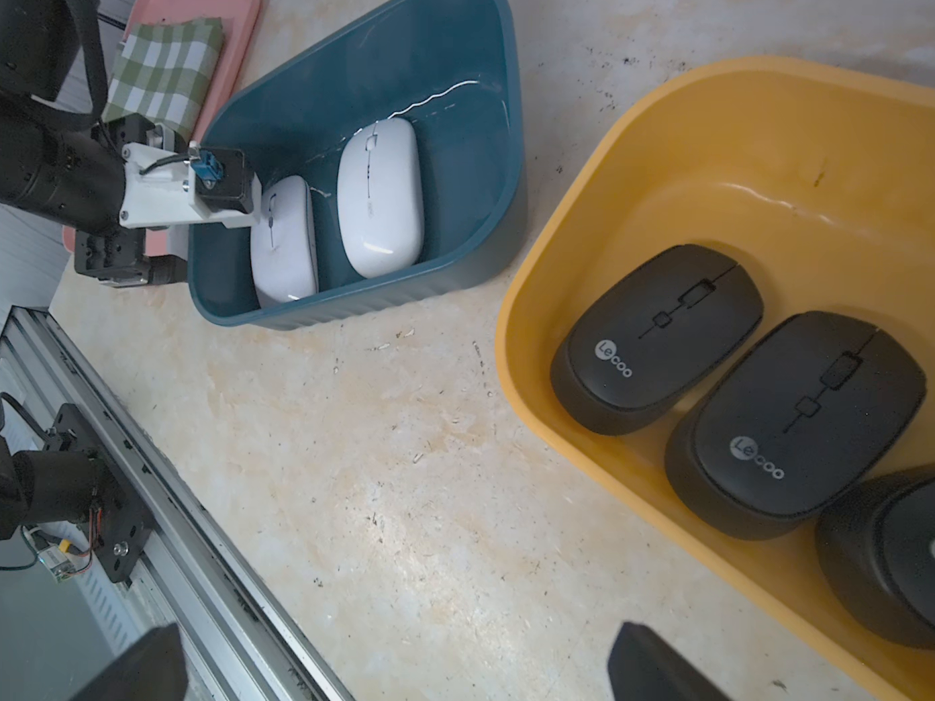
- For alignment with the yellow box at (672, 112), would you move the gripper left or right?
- right
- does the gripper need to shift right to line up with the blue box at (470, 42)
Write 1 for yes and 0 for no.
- 1
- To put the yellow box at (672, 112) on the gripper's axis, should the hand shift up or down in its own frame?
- up
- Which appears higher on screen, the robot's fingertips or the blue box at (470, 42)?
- the blue box at (470, 42)
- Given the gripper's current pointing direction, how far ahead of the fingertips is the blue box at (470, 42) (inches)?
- 10.6 in
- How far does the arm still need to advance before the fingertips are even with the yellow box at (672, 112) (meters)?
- 0.157 m
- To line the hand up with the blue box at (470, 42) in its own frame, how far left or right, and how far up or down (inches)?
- 1.5 in to the right / 5.2 in up
